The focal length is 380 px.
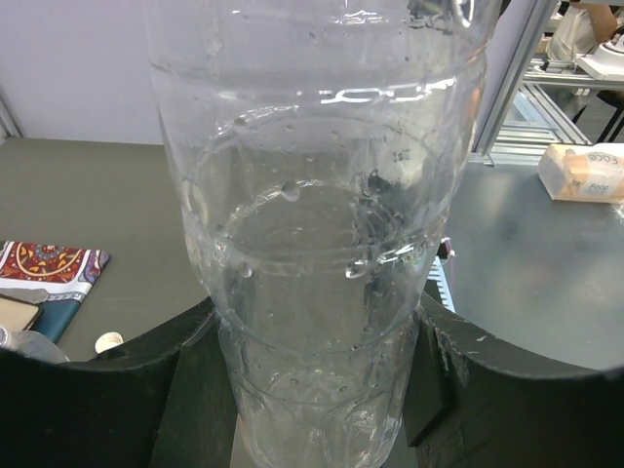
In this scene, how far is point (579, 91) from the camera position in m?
1.181

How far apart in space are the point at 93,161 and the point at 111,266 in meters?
0.297

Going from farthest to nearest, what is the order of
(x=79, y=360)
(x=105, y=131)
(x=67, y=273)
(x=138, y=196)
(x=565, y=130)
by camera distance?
(x=565, y=130)
(x=105, y=131)
(x=138, y=196)
(x=67, y=273)
(x=79, y=360)

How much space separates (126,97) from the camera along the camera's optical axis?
76.0 cm

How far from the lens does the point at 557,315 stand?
1.819ft

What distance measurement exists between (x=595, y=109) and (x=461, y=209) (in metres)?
1.485

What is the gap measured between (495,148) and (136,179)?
2.517 ft

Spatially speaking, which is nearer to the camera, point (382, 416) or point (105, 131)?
point (382, 416)

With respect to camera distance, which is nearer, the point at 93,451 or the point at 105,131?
the point at 93,451

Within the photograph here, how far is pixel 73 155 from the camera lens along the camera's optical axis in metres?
0.751

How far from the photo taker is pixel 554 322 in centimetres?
54.6

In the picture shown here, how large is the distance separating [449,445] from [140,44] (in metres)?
0.806

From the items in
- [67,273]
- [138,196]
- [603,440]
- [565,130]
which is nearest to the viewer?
[603,440]

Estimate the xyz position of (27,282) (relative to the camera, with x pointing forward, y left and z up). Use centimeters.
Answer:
(52.5, 40.3, -6.6)

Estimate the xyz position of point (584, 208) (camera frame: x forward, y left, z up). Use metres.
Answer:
(0.739, -0.524, 0.052)

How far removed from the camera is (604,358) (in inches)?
20.02

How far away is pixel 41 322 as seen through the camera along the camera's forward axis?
0.481 m

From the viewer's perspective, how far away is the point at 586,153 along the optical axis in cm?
70.3

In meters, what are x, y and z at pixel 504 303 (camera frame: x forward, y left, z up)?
(0.564, -0.279, -0.103)

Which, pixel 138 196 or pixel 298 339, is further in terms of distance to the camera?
pixel 138 196

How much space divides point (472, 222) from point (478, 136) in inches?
9.75

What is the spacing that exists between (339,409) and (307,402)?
0.010 m

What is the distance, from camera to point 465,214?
2.307 ft
